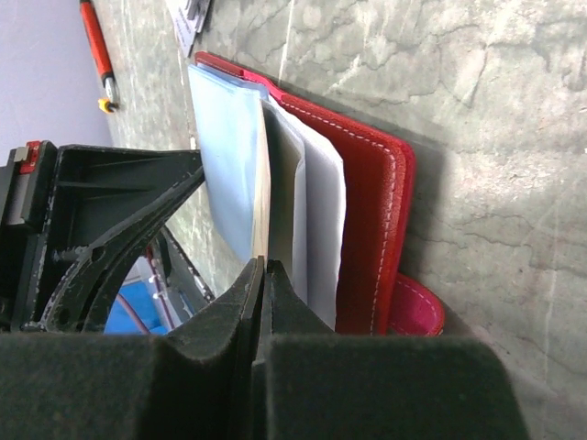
**Question:** Would you say the surface at (64, 192) or the surface at (571, 37) is farther from the camera?
A) the surface at (64, 192)
B) the surface at (571, 37)
**Answer:** A) the surface at (64, 192)

**Question:** Would you say the surface at (576, 156) or the surface at (95, 20) is farther from the camera?
A) the surface at (95, 20)
B) the surface at (576, 156)
**Answer:** A) the surface at (95, 20)

**Question:** Would you say the surface at (348, 269) or the surface at (526, 167) is farther from the camera?
A) the surface at (526, 167)
B) the surface at (348, 269)
**Answer:** B) the surface at (348, 269)

**Question:** How far would I have to move to get from the surface at (348, 269) to the surface at (571, 37) in a straight line?
A) 2.1 inches
B) 3.3 inches
**Answer:** B) 3.3 inches

**Question:** Is the camera more than 6.4 inches away from the surface at (134, 83)?
A) No
B) Yes
**Answer:** B) Yes

